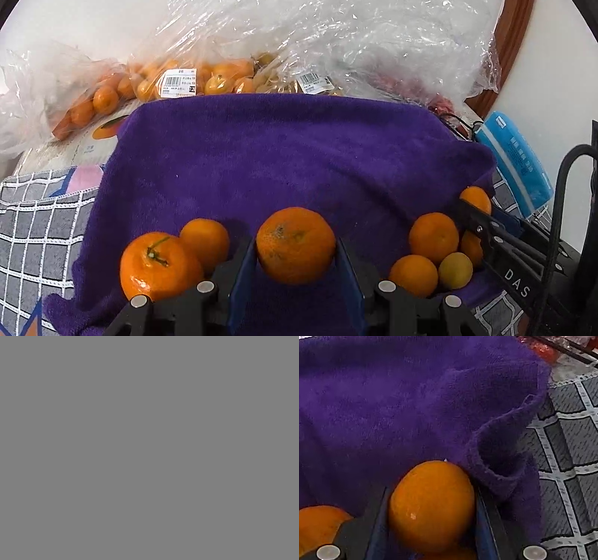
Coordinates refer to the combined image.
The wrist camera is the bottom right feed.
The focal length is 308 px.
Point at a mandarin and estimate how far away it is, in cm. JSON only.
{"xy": [432, 504], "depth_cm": 10.2}
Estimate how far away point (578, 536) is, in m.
0.13
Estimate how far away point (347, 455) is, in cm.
17.5
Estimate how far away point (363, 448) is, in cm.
17.9
